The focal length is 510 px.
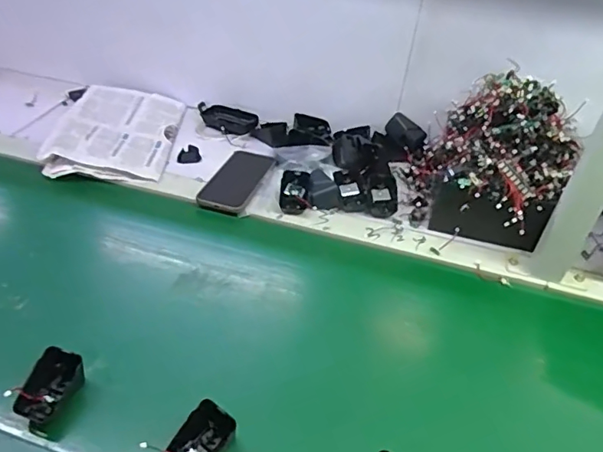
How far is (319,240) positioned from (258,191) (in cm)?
14.0

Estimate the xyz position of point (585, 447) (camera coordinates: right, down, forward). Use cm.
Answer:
(35.5, 27.7, 66.2)

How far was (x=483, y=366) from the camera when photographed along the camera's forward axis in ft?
2.314

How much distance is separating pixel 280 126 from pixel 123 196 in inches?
12.09

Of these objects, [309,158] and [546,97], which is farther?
[309,158]

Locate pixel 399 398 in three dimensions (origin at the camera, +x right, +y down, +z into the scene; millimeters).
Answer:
(134, 238, 714)

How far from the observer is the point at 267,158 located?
0.870m

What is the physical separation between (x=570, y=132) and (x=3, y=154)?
0.896 meters

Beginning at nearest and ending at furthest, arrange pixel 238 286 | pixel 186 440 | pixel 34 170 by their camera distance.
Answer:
1. pixel 186 440
2. pixel 238 286
3. pixel 34 170

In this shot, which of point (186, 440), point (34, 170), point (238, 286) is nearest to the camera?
point (186, 440)

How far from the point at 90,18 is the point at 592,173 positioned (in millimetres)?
933

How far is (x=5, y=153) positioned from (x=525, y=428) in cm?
90.0

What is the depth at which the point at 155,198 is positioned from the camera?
792 mm

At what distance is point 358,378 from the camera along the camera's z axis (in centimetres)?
71.8

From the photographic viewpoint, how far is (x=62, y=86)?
3.441 ft

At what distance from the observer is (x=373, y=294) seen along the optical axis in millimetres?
711

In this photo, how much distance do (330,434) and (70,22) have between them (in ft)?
3.091

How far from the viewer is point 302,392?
2.331 feet

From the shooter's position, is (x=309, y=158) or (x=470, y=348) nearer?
(x=470, y=348)

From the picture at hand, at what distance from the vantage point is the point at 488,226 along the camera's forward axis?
2.460 ft

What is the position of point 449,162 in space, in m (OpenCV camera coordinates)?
(0.215, -0.092, 0.763)

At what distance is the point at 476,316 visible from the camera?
0.708 meters
